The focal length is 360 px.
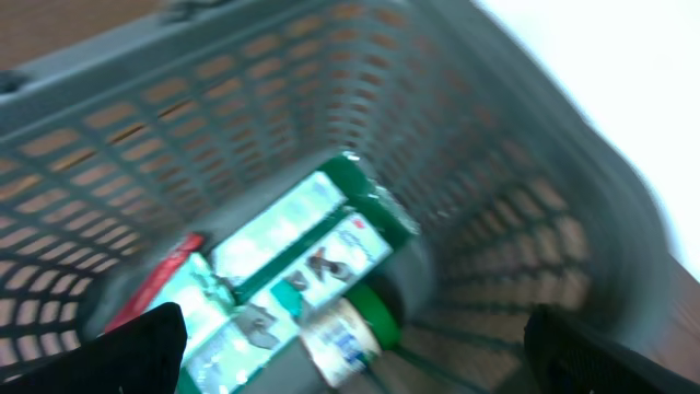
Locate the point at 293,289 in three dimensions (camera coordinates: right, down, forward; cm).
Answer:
(-6.4, 10.0, 38.7)

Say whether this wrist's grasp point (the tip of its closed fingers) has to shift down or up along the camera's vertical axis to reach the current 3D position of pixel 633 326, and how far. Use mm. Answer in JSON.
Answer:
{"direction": "down", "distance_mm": 31}

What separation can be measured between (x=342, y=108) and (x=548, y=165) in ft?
0.71

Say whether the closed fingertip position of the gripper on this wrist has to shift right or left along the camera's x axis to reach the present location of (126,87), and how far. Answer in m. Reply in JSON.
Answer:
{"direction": "left", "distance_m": 0.136}

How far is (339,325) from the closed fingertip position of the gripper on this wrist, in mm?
252

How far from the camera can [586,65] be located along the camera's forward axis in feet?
1.47

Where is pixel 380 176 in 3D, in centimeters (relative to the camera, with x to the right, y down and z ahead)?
(3.3, -2.5, 43.3)

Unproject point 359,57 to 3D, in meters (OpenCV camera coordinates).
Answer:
(0.006, -0.124, 0.314)

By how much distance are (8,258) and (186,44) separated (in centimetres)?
21.8

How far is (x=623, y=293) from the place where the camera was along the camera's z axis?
190 mm

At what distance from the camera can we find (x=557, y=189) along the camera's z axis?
23.4 cm

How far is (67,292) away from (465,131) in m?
0.40

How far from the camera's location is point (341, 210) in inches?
16.62

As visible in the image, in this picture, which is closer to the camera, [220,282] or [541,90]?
[541,90]

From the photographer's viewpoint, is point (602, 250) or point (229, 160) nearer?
point (602, 250)

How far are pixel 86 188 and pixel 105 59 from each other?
115mm

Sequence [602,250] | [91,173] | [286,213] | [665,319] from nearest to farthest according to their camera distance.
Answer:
1. [665,319]
2. [602,250]
3. [91,173]
4. [286,213]

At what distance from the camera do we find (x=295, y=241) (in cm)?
40.5

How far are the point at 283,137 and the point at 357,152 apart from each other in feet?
0.35

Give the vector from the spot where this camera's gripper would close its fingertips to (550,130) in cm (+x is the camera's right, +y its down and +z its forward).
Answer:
(12.4, -7.5, 12.4)

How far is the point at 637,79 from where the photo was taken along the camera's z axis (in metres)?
0.41

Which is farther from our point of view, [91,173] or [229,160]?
[229,160]

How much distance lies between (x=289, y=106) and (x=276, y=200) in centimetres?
13.0

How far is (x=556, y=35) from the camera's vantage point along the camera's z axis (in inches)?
18.09

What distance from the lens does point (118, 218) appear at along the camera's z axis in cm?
31.2

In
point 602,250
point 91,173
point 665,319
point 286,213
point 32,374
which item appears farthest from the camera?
point 286,213

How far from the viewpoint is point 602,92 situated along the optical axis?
0.45 meters
